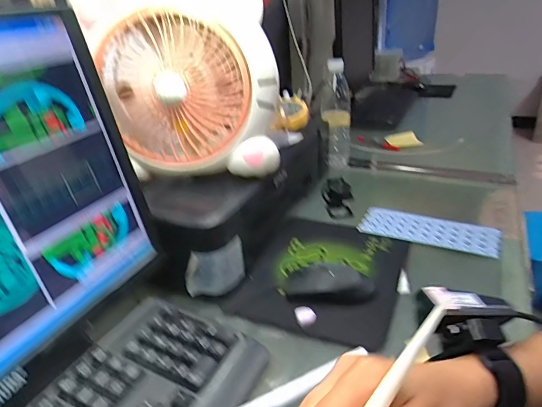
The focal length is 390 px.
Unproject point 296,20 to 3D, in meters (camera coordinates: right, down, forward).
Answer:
(0.111, -0.800, 1.715)

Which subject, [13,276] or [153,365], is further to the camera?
[153,365]

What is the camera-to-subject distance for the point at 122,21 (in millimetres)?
458

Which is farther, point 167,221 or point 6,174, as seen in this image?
point 167,221

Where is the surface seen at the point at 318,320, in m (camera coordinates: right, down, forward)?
(0.056, 0.138, 0.460)

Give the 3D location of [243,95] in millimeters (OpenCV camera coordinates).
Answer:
(-34, -135, 489)

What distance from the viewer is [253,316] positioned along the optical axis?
48.4 cm

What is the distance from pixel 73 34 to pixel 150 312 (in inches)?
11.64

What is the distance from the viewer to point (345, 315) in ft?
1.522

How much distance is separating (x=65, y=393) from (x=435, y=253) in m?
0.490

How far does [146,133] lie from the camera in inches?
22.00

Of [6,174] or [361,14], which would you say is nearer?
[6,174]

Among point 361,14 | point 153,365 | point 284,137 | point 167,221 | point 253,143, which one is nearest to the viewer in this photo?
point 153,365

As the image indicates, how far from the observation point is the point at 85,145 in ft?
1.271

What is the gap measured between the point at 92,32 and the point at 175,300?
0.344m

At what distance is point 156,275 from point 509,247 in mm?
506

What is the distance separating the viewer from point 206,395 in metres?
0.366

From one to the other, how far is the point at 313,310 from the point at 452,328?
202mm

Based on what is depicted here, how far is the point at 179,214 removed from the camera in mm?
479

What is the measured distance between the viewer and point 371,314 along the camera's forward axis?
464 millimetres

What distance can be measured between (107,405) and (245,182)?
31.0cm

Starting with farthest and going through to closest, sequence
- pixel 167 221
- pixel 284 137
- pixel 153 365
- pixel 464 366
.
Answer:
pixel 284 137, pixel 167 221, pixel 153 365, pixel 464 366

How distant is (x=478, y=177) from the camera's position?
0.786m
